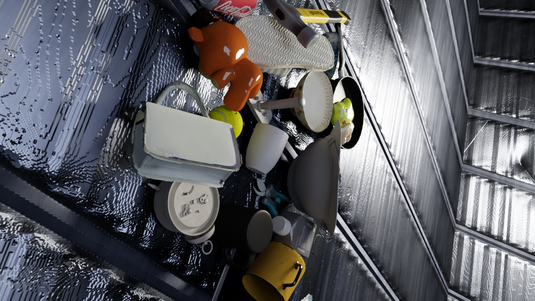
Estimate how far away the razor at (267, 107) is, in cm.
76.4
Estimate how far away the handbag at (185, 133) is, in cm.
59.4
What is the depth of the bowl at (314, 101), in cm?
90.3
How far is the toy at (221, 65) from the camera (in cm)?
65.6
